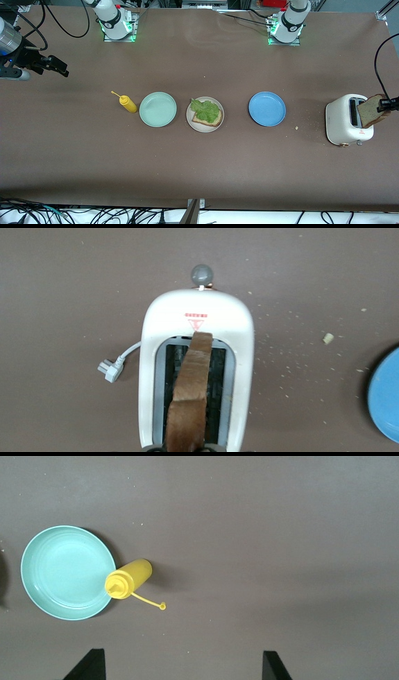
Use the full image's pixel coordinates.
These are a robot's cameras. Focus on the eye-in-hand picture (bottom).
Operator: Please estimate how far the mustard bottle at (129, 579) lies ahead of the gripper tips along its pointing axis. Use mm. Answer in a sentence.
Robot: In the gripper's forward direction, the gap from the tips to the mustard bottle at (129, 579) measures 264 millimetres.
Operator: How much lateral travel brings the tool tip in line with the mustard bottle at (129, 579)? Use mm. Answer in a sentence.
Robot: Taken left-right from the claw, the mustard bottle at (129, 579) is located 105 millimetres to the left.
